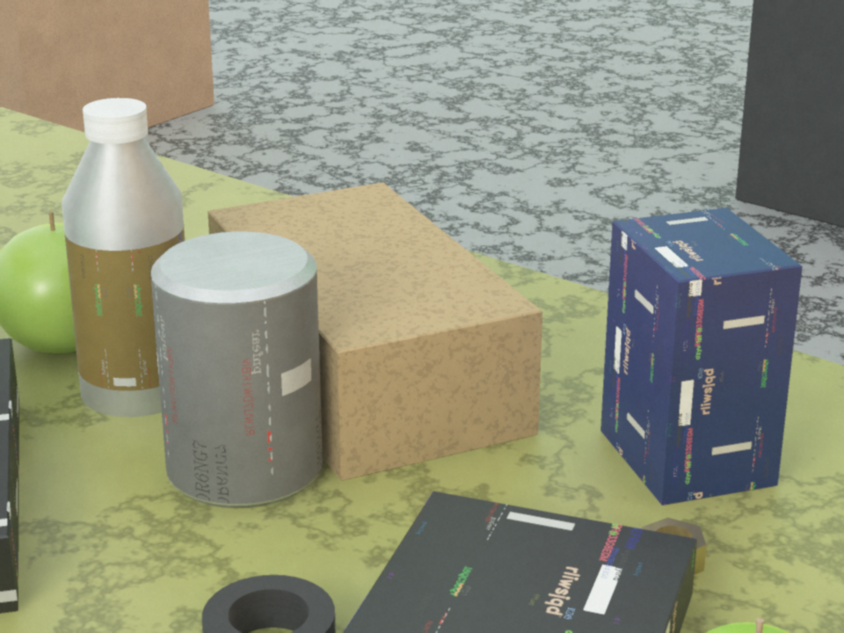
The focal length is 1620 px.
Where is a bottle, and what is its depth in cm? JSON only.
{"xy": [118, 257], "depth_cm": 78.3}
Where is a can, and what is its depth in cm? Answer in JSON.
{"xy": [238, 367], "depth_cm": 70.8}
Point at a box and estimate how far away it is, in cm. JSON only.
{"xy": [404, 331], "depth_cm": 75.5}
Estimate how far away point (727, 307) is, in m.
0.710
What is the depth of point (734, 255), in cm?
72.2
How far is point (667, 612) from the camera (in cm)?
62.4
